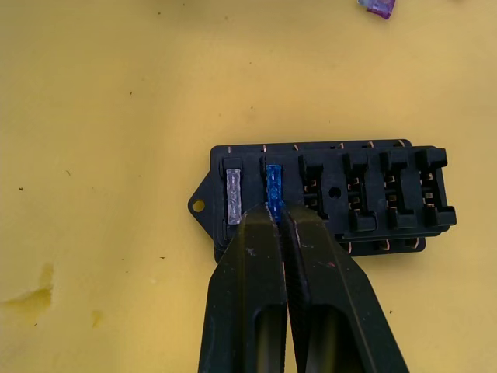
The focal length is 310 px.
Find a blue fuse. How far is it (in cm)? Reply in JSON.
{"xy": [273, 186], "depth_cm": 11.0}
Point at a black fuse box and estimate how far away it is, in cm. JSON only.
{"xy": [334, 198], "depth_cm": 11.6}
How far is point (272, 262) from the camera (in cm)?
6.5
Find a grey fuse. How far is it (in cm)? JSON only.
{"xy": [234, 196], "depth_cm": 10.9}
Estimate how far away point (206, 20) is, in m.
0.149
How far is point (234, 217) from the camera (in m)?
0.109
